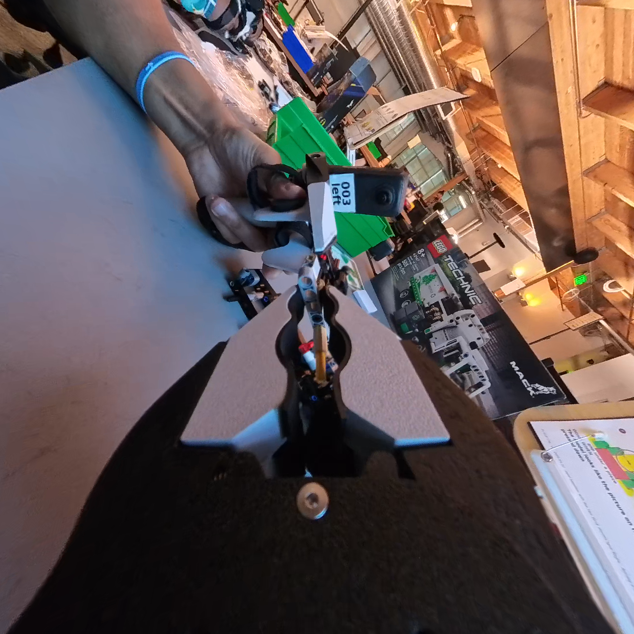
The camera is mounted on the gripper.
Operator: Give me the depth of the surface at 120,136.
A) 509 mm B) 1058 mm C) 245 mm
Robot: C)
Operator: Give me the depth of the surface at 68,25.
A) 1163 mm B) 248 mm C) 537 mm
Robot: B)
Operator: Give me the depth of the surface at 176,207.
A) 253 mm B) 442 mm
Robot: A)
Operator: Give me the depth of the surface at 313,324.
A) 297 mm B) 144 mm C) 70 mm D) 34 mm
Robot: B)
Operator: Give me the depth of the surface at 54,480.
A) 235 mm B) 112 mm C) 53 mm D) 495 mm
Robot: B)
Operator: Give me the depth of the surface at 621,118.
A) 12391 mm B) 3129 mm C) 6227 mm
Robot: B)
